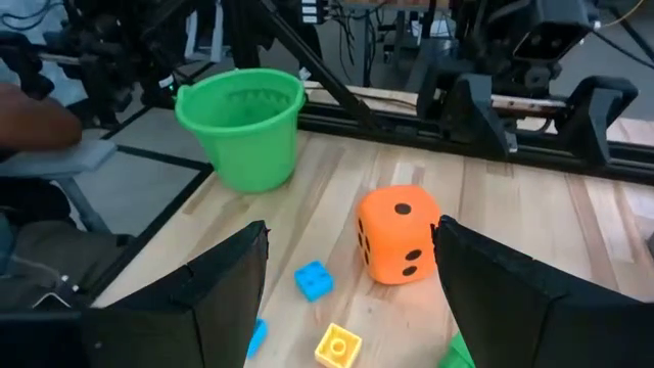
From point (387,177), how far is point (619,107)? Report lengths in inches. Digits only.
10.7

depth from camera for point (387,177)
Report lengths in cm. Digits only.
50.1

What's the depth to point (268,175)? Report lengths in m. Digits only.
0.462

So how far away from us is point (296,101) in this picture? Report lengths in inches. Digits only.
16.1

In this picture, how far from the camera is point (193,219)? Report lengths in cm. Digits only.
45.7

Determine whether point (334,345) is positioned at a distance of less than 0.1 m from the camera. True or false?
False

